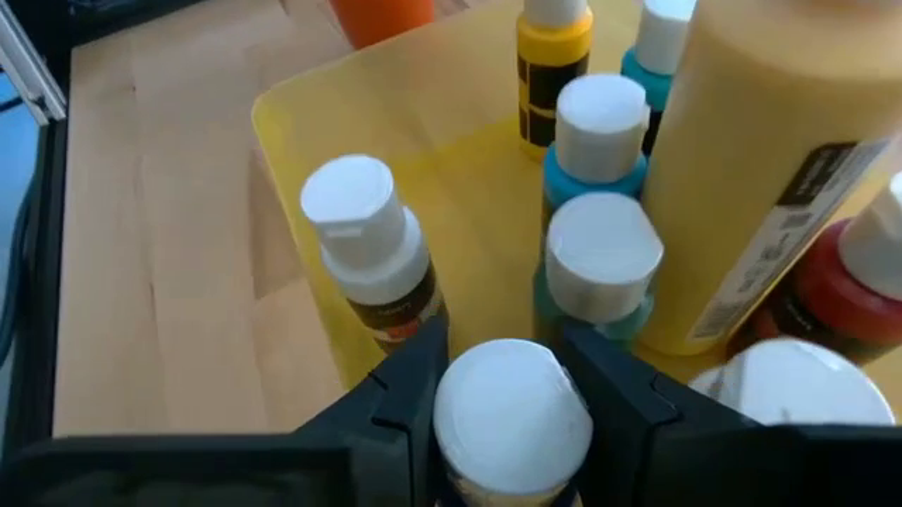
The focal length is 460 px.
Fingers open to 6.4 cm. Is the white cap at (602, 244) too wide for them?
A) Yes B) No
B) No
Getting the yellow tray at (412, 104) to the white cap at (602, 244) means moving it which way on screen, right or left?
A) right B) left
A) right
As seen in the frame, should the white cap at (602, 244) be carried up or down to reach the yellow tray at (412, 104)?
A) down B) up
B) up
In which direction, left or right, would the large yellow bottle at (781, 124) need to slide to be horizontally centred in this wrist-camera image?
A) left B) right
A) left
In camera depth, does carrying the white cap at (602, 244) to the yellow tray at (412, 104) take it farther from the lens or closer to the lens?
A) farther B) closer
A) farther
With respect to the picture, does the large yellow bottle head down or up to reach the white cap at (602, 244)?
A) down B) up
A) down
